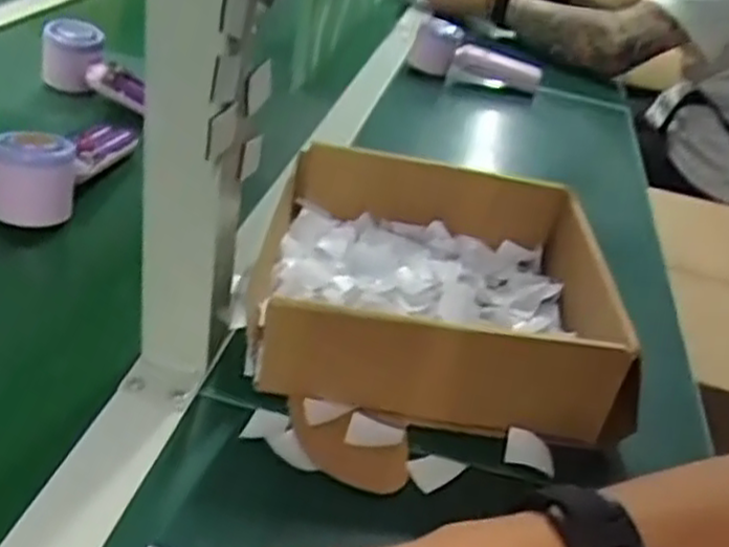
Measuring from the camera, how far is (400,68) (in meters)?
1.022

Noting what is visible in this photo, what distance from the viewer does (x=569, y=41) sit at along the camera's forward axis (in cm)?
112.3

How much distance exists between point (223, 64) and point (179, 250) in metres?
0.108

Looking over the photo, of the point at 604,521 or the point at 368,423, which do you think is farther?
the point at 368,423

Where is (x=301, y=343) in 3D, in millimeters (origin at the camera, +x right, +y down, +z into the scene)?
(-34, 37, 414)

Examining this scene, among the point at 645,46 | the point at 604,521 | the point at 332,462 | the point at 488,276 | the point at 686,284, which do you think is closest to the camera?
the point at 604,521

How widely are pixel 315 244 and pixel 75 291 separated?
187 millimetres

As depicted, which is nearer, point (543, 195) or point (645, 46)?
point (543, 195)

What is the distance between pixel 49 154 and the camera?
0.539m

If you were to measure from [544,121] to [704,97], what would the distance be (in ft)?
1.491

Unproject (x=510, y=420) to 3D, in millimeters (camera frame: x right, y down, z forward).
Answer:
(83, 84, 442)

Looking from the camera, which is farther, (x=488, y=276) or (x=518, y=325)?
(x=488, y=276)

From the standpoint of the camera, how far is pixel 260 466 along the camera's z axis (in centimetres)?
40.0

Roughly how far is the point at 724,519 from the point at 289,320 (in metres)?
0.222

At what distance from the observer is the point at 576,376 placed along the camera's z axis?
1.382ft

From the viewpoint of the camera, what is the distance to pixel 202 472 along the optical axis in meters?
0.398

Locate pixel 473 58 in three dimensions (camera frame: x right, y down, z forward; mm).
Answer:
(135, -266, 963)

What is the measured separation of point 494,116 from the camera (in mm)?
977

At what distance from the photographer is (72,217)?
575 millimetres

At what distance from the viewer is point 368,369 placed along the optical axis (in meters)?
0.424

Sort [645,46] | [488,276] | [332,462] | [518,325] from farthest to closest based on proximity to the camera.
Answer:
[645,46]
[488,276]
[518,325]
[332,462]

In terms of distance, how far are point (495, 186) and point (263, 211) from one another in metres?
0.181

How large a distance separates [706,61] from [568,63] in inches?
8.23
